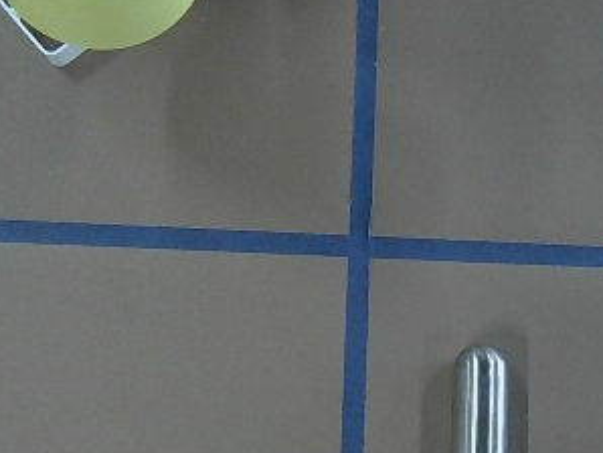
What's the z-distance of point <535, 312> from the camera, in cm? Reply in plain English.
The camera is separated from point <535, 312> by 41.2 centimetres.

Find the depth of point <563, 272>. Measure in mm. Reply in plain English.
Along the camera's viewing axis, point <563, 272> is 415 millimetres out.

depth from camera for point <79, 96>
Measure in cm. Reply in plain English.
Looking through the camera, point <79, 96> is about 43.5 centimetres away.

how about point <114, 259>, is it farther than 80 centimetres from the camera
no

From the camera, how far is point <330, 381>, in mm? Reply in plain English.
Point <330, 381> lies at roughly 410 millimetres from the camera.

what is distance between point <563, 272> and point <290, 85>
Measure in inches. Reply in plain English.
The distance from point <563, 272> to point <290, 85> is 5.9 inches.

